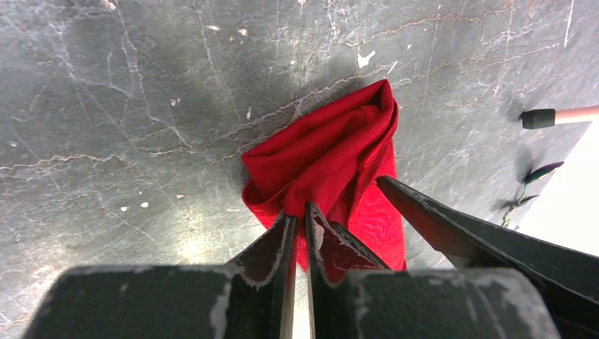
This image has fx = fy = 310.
> Can you tell me which is farther away, the spot at [453, 127] or the napkin at pixel [333, 152]? Answer in a sentence.
I think the spot at [453, 127].
> Please tell me the depth of the spot at [145, 39] as seen from the camera. Tell me briefly.
Around 0.093 metres.
> Guess how far the spot at [141, 200] is from the lens. Tell me briefly.
0.121 metres or so.
> Need depth of the spot at [451, 90] from the camera. Tell me briefly.
Roughly 0.207 metres.
> quick check: the spot at [221, 94] or the spot at [463, 248] closer to cam? Answer in a sentence.
I'd say the spot at [221, 94].
> What's the camera depth reading for the spot at [48, 128]? Tell me briefly.
Depth: 0.090 metres.
